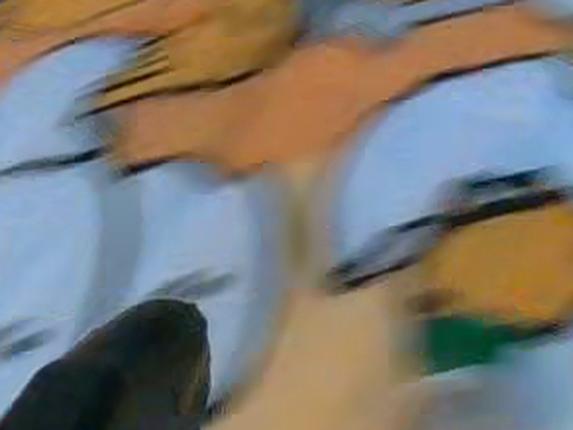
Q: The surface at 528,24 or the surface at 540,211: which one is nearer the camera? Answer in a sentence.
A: For the surface at 528,24 versus the surface at 540,211, closer to the camera is the surface at 540,211.
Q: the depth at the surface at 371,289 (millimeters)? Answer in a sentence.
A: From the lens, the surface at 371,289 is about 250 mm away.
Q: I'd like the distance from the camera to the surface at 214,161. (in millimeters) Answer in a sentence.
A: From the look of it, the surface at 214,161 is 324 mm from the camera.
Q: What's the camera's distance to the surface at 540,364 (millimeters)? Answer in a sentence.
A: Seen from the camera, the surface at 540,364 lies at a depth of 211 mm.
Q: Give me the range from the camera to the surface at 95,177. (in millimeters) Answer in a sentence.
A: The depth of the surface at 95,177 is 337 mm.
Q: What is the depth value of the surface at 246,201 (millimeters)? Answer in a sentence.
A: The distance from the camera to the surface at 246,201 is 301 mm.
